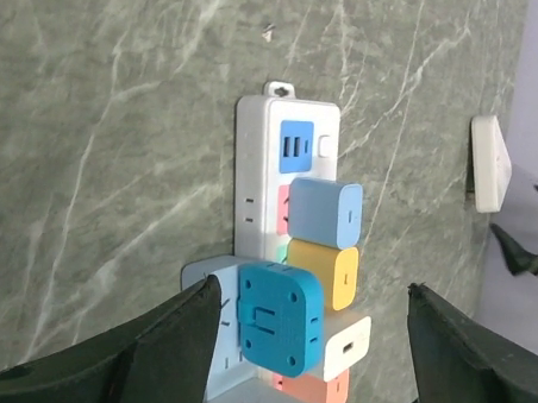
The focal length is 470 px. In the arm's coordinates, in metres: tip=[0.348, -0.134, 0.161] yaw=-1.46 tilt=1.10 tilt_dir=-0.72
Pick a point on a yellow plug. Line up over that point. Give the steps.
Yellow plug: pixel (335, 268)
Spot straight below the gripper: (77, 228)
Gap right in the image ≈ 0.125 m
Gap up in the image ≈ -0.039 m
Image right, in the arm's axes = (cos(yaw), sin(yaw)) = (cos(-1.46), sin(-1.46)) = (0.111, -0.994)
Image up, in the arm's axes = (-sin(yaw), cos(yaw)) = (0.994, 0.111)
Move = gap right * image right + gap up * image up = 0.125 * (0.111, -0.994) + (-0.039) * (0.994, 0.111) = (-0.025, -0.129) m
Target = tip + move = (0.348, -0.134) + (-0.025, -0.129) = (0.323, -0.263) m
Distance to move = sqrt((-0.025)^2 + (-0.129)^2) = 0.131 m
Lined up before the move (within 0.02 m)? 0.131 >= 0.02, so no
